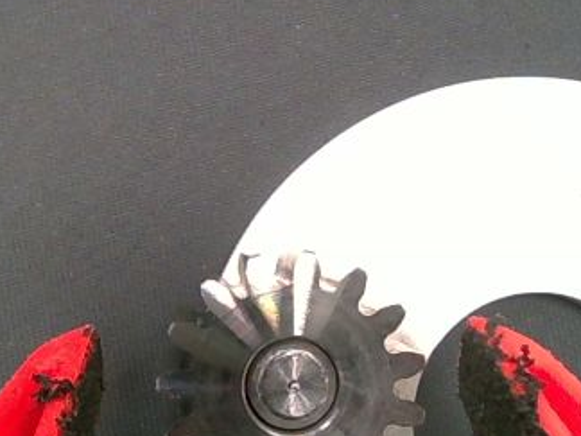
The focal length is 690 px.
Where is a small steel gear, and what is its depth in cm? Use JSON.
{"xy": [284, 386], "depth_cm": 10.0}
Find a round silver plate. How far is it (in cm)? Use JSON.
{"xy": [472, 194], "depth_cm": 14.1}
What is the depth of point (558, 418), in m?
0.07
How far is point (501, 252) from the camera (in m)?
0.14
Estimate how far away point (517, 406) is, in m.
0.08
